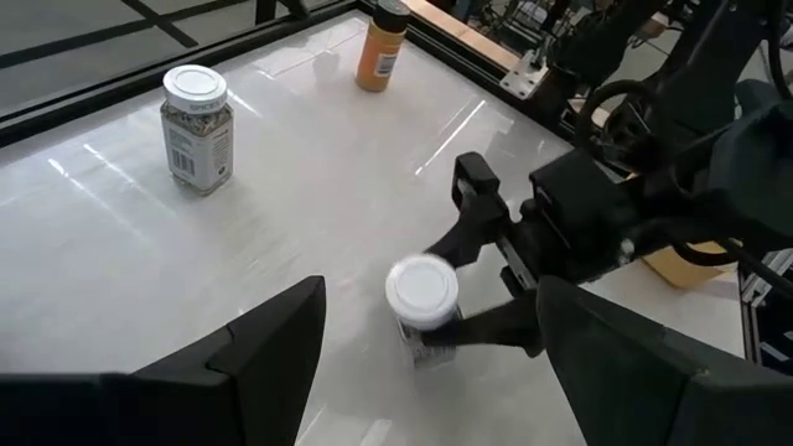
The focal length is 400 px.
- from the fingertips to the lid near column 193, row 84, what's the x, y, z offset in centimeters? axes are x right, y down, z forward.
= -16.7, -12.8, 19.6
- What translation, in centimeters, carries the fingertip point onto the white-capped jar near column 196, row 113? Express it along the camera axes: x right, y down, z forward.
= -16.5, -10.6, 19.6
